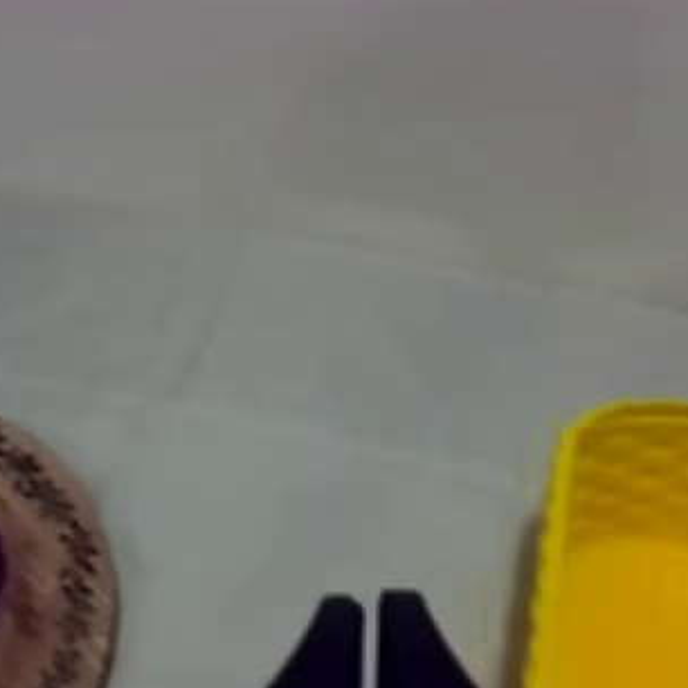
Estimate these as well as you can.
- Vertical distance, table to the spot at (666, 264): 3.5 cm
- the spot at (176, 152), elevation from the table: 5.5 cm
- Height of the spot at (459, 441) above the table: 0.0 cm
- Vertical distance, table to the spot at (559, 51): 17.6 cm
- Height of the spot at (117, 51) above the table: 13.3 cm
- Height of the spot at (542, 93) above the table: 14.4 cm
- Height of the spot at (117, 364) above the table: 0.0 cm
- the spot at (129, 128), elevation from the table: 7.0 cm
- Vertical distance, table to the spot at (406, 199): 4.4 cm
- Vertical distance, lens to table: 40.9 cm
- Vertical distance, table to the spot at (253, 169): 4.9 cm
